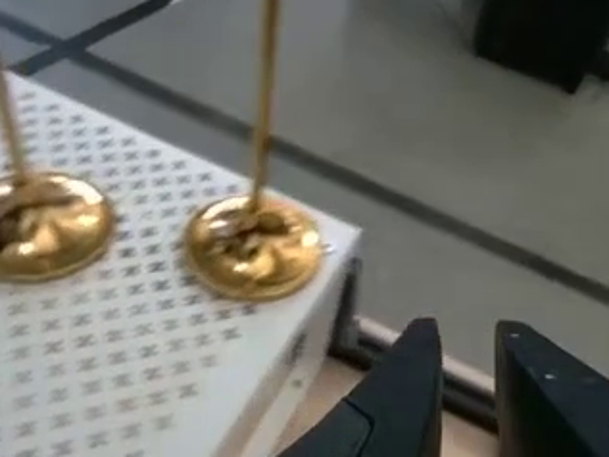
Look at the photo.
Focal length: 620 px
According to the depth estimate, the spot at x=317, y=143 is 199 centimetres from the camera.
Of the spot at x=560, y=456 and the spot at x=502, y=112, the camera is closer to the spot at x=560, y=456.
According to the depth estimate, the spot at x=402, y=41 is 252 centimetres from the camera.
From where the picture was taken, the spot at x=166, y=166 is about 36 centimetres away.
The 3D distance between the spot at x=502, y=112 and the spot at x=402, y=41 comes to 54 centimetres.
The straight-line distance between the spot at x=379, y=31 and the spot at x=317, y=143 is 81 centimetres.
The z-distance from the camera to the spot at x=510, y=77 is 243 centimetres.
